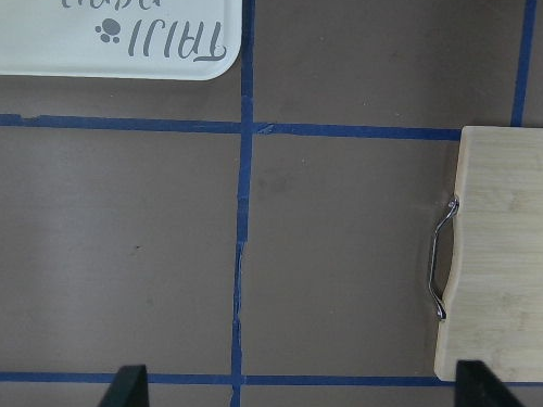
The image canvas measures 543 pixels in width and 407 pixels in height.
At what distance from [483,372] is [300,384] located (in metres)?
0.38

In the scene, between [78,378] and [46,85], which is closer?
[46,85]

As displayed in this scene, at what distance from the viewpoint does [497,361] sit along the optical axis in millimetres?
480

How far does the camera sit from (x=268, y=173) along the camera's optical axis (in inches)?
17.46

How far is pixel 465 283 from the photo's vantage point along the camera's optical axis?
0.46m

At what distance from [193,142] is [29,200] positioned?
0.15 meters

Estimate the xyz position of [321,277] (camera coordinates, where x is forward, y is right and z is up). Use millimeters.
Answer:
(467, 47, -68)

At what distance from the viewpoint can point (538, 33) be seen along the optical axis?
1.411 feet

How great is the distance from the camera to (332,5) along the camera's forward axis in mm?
416

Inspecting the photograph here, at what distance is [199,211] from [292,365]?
0.17 meters

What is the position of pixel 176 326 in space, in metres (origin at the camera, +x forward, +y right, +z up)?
(0.470, -0.088, -0.114)

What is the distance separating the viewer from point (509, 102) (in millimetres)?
441

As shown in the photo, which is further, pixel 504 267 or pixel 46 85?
pixel 504 267

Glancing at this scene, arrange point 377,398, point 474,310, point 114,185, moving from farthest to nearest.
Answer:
point 377,398 → point 474,310 → point 114,185

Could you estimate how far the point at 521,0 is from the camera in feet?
1.39

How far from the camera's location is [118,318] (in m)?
0.46

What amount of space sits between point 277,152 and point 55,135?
0.623 feet

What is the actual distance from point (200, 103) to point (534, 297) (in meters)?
0.35

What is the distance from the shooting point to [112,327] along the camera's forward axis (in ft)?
1.53

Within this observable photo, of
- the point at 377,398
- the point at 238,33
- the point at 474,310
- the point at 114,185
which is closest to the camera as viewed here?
the point at 238,33

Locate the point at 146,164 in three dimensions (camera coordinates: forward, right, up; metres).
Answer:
(0.435, -0.109, 0.034)

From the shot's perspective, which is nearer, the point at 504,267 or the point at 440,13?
the point at 440,13

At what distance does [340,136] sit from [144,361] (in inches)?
10.93
